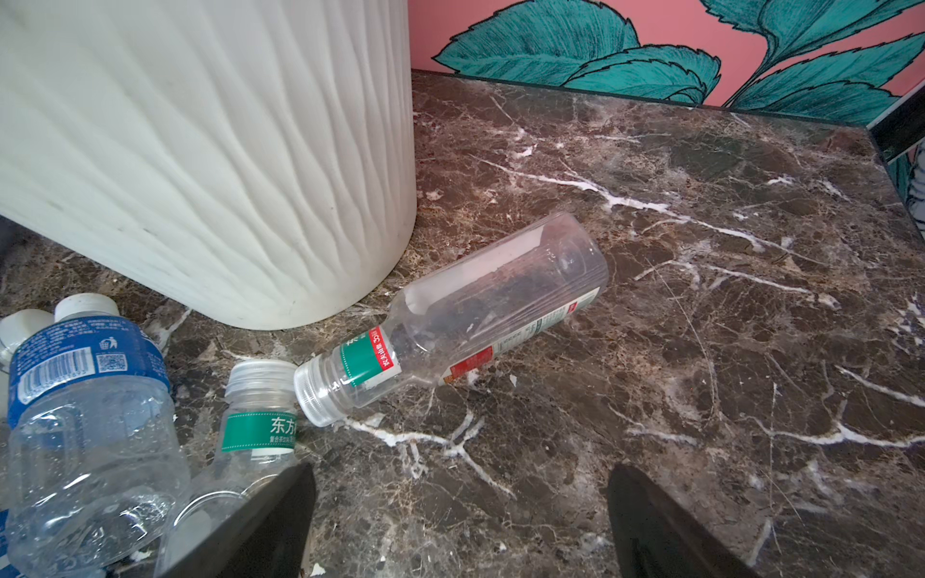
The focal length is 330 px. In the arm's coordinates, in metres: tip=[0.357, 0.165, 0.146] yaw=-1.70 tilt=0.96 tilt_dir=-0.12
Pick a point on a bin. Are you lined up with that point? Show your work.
Bin: pixel (201, 150)
Going straight down, the gripper lands at: (458, 485)
Gap right in the image ≈ -0.088 m
Gap up in the image ≈ 0.096 m
Image right, in the arm's axes = (cos(yaw), sin(yaw)) = (cos(-1.70), sin(-1.70)) = (-0.129, -0.992)
Image up, in the arm's axes = (-sin(yaw), cos(yaw)) = (0.992, -0.129)
Move = gap right × image right + gap up × image up = -0.088 × (-0.129, -0.992) + 0.096 × (0.992, -0.129) = (0.107, 0.075) m
New position = tip + move = (0.357, 0.165) + (0.107, 0.075) = (0.464, 0.240) m
Distance to move = √(0.107² + 0.075²) = 0.131 m
Lined up (within 0.02 m)? 0.131 ≥ 0.02, so no
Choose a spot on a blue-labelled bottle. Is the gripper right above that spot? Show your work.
Blue-labelled bottle: pixel (85, 400)
Going straight down, the gripper lands at: (458, 485)
Gap right in the image ≈ -0.191 m
Gap up in the image ≈ 0.037 m
Image right, in the arm's axes = (cos(yaw), sin(yaw)) = (cos(-1.70), sin(-1.70)) = (-0.129, -0.992)
Image up, in the arm's axes = (-sin(yaw), cos(yaw)) = (0.992, -0.129)
Move = gap right × image right + gap up × image up = -0.191 × (-0.129, -0.992) + 0.037 × (0.992, -0.129) = (0.061, 0.185) m
New position = tip + move = (0.357, 0.165) + (0.061, 0.185) = (0.418, 0.350) m
Distance to move = √(0.061² + 0.185²) = 0.195 m
Lined up (within 0.02 m)? 0.195 ≥ 0.02, so no
